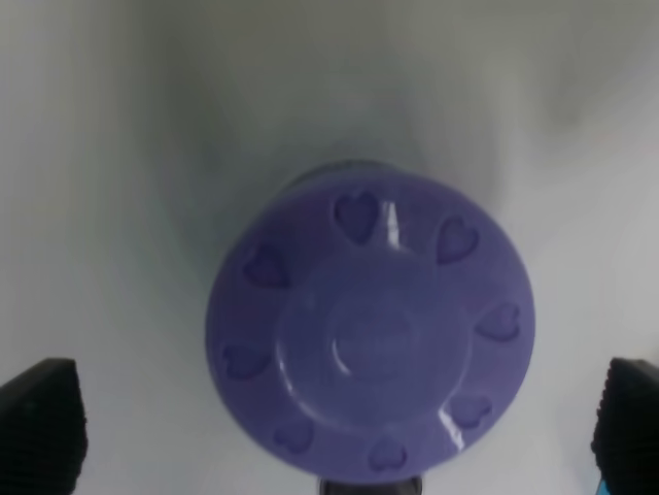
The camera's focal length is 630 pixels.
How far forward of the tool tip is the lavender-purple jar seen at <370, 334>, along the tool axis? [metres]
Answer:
0.016
